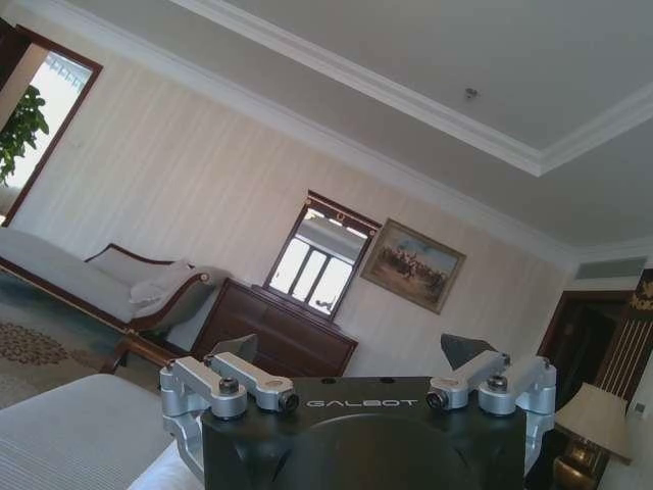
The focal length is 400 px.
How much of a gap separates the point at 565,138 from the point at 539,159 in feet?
1.007

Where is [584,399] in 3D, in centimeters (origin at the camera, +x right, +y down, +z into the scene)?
(149.8, 87.2, 233.8)

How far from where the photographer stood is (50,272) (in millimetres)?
2921

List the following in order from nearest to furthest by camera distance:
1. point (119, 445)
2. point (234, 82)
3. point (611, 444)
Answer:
point (119, 445) → point (611, 444) → point (234, 82)

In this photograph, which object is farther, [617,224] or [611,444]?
[617,224]

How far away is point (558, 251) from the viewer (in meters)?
3.753

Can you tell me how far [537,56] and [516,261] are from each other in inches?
85.45

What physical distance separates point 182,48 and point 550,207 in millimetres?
3362

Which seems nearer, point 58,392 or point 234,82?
point 58,392

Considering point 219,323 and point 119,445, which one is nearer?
point 119,445

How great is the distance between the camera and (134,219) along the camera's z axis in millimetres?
3693

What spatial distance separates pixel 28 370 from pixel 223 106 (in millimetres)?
2686

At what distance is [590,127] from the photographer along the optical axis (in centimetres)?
227.3

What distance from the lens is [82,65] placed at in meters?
3.828

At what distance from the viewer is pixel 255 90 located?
11.919ft

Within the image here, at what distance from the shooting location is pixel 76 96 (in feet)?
12.717

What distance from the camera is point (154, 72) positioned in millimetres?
3837

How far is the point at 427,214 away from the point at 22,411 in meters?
3.292

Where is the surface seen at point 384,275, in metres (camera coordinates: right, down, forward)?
(0.513, 0.224, 3.695)

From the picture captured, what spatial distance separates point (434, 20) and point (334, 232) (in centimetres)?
198.3

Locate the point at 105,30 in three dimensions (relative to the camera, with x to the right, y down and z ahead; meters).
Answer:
(-2.102, -2.085, 3.774)

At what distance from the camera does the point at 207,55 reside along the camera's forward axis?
11.156 ft

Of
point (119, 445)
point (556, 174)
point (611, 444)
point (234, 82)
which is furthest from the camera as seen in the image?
point (234, 82)
